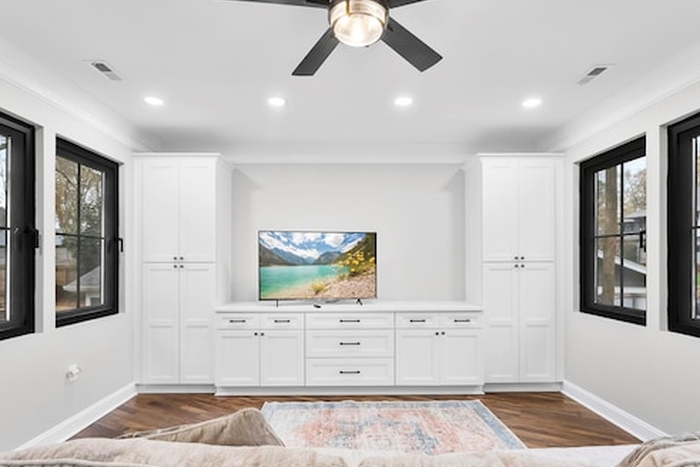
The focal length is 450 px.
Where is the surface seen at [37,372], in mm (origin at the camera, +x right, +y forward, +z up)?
(-2013, 2812, -898)

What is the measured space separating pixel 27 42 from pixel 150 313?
2370 millimetres

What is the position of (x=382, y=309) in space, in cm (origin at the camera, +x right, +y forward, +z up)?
(30, 404, -70)

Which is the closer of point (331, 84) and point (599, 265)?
point (331, 84)

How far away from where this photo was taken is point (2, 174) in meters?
2.75

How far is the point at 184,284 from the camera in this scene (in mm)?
4061

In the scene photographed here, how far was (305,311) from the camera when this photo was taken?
4.05 meters

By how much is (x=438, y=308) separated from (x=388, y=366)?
71cm

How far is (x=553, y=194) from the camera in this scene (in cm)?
416

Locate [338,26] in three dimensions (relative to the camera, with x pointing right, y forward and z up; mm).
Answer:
(-46, 1805, 813)

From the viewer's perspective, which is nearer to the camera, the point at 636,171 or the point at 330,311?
the point at 636,171

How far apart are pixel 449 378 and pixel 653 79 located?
9.01ft

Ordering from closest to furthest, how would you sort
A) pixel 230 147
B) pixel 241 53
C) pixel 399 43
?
pixel 399 43 → pixel 241 53 → pixel 230 147

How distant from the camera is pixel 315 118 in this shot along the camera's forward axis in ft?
12.6

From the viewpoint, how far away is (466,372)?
4.01 meters

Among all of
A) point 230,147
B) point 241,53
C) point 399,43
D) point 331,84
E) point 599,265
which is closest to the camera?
point 399,43

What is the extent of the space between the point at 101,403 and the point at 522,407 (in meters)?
3.44

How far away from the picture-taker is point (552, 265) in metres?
4.14

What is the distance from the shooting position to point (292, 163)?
4.68 meters

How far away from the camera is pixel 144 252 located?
407 centimetres

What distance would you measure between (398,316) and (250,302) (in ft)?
5.06

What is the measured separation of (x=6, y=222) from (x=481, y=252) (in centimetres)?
365

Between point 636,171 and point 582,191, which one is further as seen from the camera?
point 582,191
